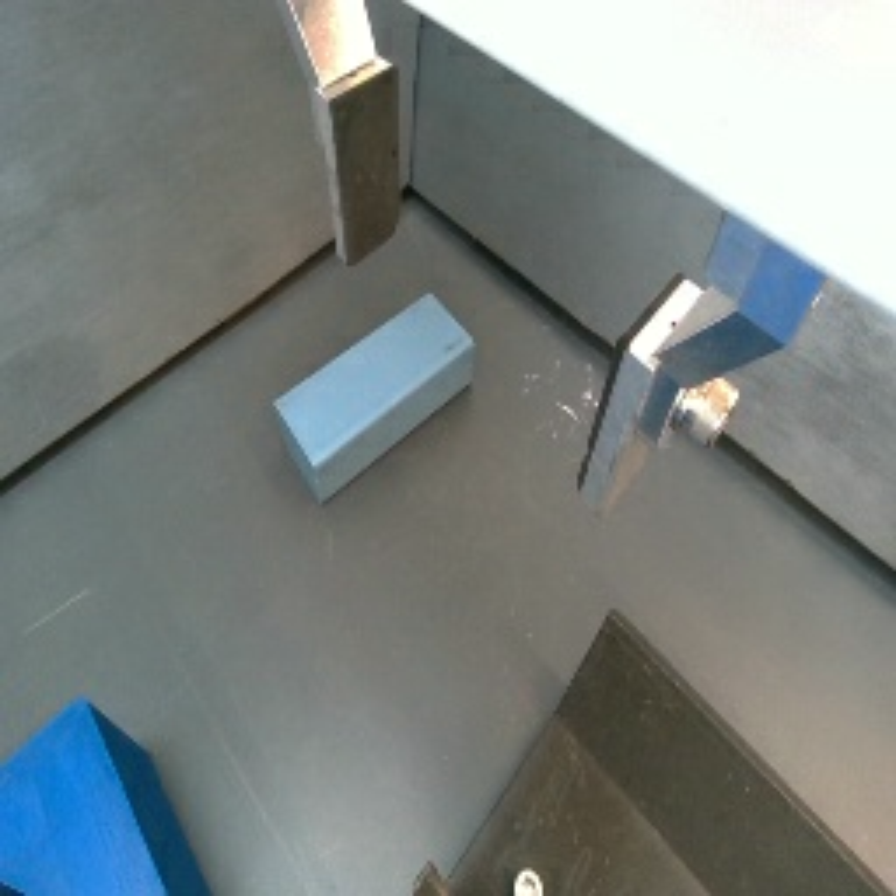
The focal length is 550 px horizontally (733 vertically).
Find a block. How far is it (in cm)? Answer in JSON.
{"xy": [372, 393], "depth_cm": 27.6}
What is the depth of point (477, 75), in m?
0.363
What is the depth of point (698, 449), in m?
0.292
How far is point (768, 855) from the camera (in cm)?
18.1
